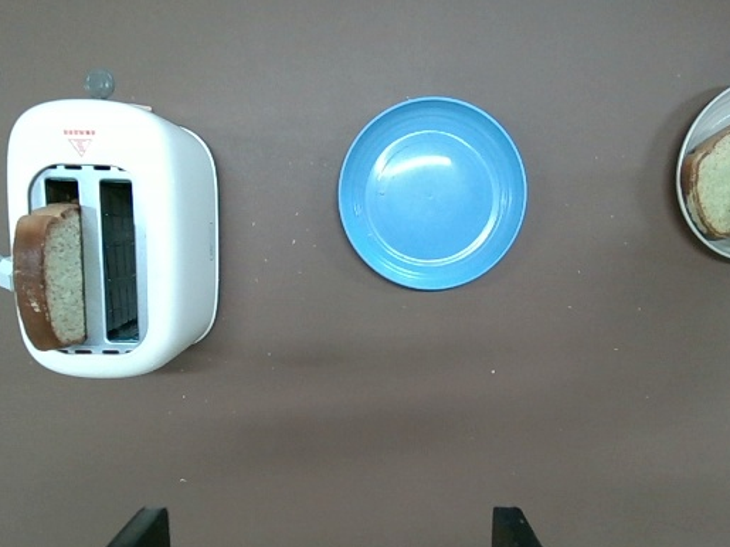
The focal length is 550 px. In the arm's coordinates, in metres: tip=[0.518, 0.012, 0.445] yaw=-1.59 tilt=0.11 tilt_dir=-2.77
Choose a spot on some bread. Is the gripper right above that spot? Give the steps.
Bread: at (48, 234)
Going straight down, the gripper lands at: (342, 291)
Error right in the image ≈ -0.201 m
Error up in the image ≈ 0.077 m
Image right, in the arm's axes = (cos(yaw), sin(yaw)) = (cos(-1.59), sin(-1.59)) = (-0.019, -1.000)
Image up, in the arm's axes = (-sin(yaw), cos(yaw)) = (1.000, -0.019)
Move = error right × image right + error up × image up = -0.201 × (-0.019, -1.000) + 0.077 × (1.000, -0.019) = (0.081, 0.200) m
New position = tip + move = (0.518, 0.012) + (0.081, 0.200) = (0.599, 0.212) m
Distance to move = √(0.081² + 0.200²) = 0.216 m
Lined up (within 0.02 m)? 0.216 ≥ 0.02, so no
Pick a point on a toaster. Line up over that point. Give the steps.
Toaster: at (138, 172)
Going straight down, the gripper lands at: (342, 291)
Error right in the image ≈ -0.154 m
Error up in the image ≈ 0.122 m
Image right, in the arm's axes = (cos(yaw), sin(yaw)) = (cos(-1.59), sin(-1.59)) = (-0.019, -1.000)
Image up, in the arm's axes = (-sin(yaw), cos(yaw)) = (1.000, -0.019)
Move = error right × image right + error up × image up = -0.154 × (-0.019, -1.000) + 0.122 × (1.000, -0.019) = (0.125, 0.152) m
New position = tip + move = (0.518, 0.012) + (0.125, 0.152) = (0.643, 0.164) m
Distance to move = √(0.125² + 0.152²) = 0.197 m
Already lined up (within 0.02 m)? 0.197 ≥ 0.02, so no
